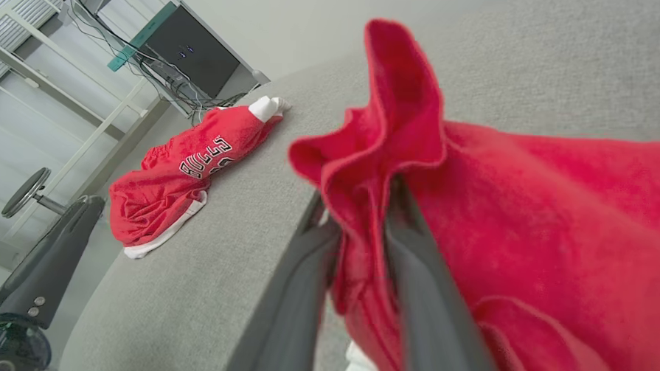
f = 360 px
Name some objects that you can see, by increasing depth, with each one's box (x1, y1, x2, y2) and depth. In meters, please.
1. white cloth: [123, 96, 291, 260], 0.362 m
2. black box: [144, 6, 240, 98], 2.011 m

